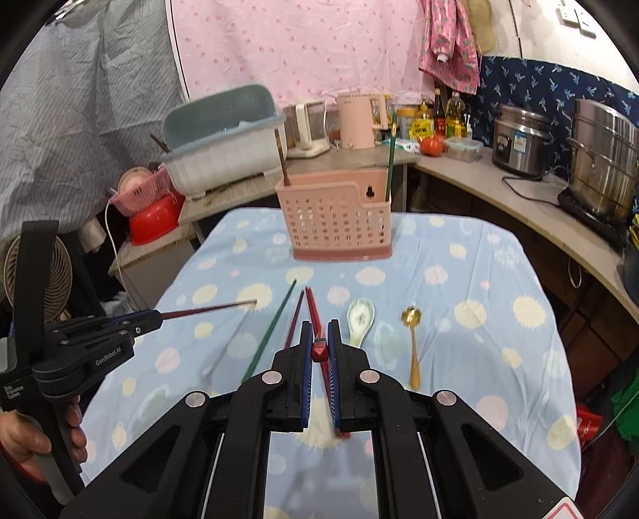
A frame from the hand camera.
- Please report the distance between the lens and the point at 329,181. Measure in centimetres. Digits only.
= 42.3
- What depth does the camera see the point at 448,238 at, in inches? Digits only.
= 17.1
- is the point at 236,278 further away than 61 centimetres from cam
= No
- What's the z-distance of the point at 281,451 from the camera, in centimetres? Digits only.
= 20.9
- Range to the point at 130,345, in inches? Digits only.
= 4.6
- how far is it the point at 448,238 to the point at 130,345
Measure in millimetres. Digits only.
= 499
